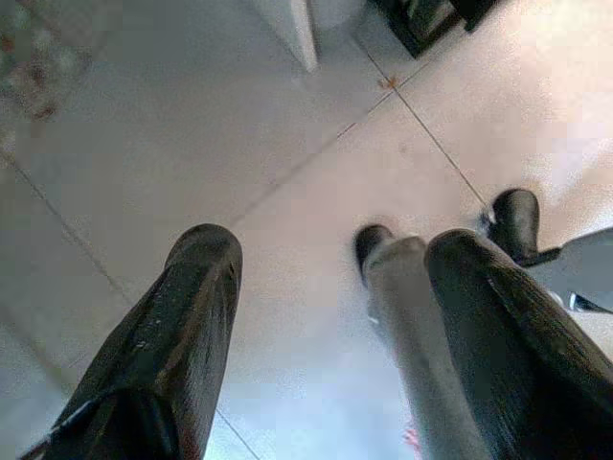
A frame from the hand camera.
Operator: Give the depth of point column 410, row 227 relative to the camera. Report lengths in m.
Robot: 0.616 m
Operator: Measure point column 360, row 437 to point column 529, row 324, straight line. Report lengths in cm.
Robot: 67.9 cm
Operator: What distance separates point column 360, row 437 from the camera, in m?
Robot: 0.652 m
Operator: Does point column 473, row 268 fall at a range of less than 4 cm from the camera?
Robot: no
